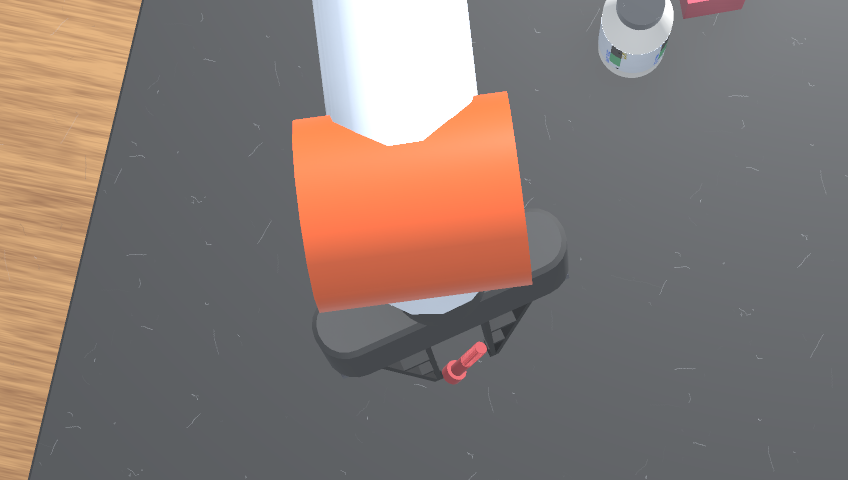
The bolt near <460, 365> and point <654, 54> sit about 0.9 feet from each other.
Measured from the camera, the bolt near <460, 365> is 3.8 feet away.
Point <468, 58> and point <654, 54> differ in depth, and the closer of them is point <468, 58>.
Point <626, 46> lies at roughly 4.2 feet from the camera.
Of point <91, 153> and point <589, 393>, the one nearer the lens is point <589, 393>.
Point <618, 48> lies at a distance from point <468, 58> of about 1.5 feet.
